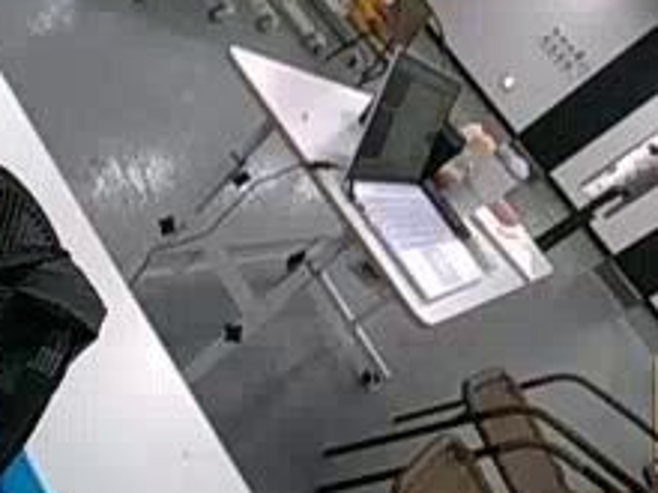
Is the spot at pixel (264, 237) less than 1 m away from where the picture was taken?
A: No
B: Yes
A
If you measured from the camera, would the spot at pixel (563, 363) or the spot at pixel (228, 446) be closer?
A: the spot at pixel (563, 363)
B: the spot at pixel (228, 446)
B
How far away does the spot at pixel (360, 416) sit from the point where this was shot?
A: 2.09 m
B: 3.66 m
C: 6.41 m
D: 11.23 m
A
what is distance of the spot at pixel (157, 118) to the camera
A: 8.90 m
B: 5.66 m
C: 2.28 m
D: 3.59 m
C
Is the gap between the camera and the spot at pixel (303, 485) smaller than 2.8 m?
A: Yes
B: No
A
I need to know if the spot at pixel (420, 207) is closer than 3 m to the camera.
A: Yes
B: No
A
